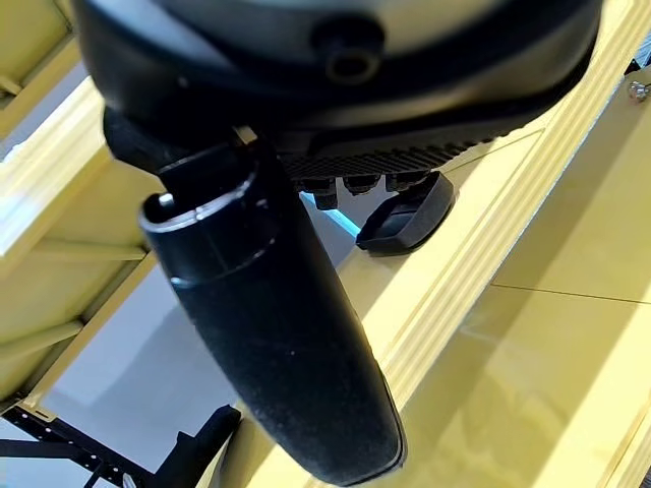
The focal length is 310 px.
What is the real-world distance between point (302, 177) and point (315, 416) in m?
0.059

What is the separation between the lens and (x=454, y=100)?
0.054 meters

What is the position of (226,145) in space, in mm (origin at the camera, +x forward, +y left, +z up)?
(56, 18, 19)

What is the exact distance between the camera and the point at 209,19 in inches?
1.68

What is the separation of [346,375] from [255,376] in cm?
2.1

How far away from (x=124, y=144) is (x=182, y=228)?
0.020 m

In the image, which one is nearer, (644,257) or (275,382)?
(275,382)

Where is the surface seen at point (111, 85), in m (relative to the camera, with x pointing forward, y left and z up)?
(0.052, 0.035, 0.028)

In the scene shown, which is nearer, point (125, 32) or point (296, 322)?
point (125, 32)

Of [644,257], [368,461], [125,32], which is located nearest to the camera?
[125,32]

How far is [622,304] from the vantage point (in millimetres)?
570

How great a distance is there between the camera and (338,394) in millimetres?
75

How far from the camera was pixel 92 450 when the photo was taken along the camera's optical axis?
0.691 m

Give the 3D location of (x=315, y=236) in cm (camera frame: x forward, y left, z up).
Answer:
(6.8, 0.2, 0.4)

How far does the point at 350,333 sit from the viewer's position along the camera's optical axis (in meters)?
0.072

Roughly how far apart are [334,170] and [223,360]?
1.98 inches

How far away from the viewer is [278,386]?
2.73 inches

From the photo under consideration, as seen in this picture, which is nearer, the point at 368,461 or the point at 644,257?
the point at 368,461

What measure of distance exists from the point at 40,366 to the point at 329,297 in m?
0.880

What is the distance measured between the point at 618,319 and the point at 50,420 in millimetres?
1162

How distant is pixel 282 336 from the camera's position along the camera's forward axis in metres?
0.065

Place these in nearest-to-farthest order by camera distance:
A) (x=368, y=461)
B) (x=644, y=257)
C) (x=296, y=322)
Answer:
1. (x=296, y=322)
2. (x=368, y=461)
3. (x=644, y=257)

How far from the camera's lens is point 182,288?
2.38 inches
